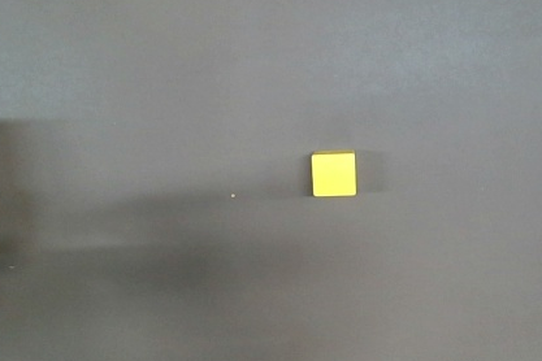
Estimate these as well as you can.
how wide would u say the yellow block is
Tell me briefly.
Something like 49mm.
